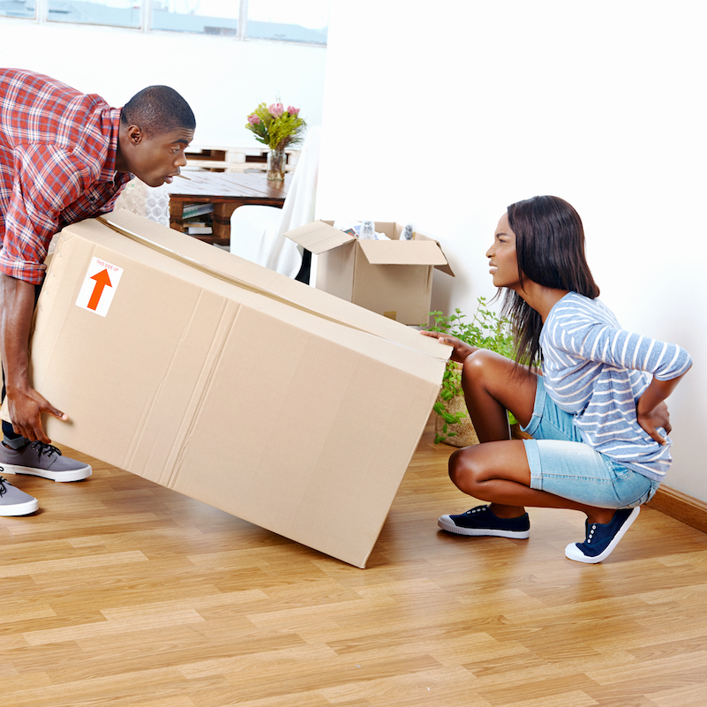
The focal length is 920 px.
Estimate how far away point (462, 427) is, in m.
2.474
